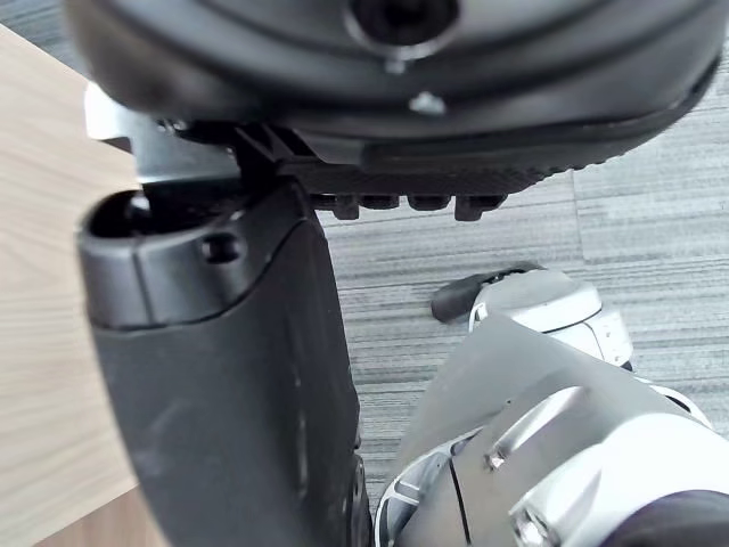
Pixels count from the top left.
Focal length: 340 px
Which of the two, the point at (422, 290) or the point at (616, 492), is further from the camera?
The point at (422, 290)
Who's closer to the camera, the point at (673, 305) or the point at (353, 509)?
The point at (353, 509)
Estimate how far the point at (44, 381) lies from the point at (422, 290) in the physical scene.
Around 0.494 meters
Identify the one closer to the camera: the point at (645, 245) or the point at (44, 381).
The point at (44, 381)
